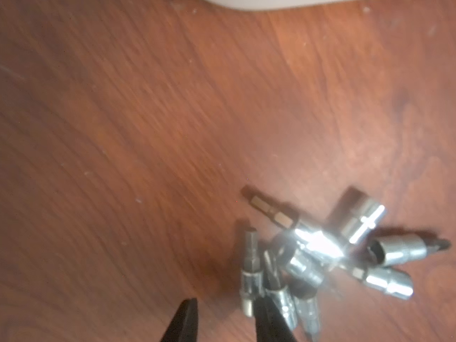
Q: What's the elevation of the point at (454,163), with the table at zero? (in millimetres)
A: Its height is 0 millimeters.
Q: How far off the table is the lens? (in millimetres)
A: It's 93 millimeters up.
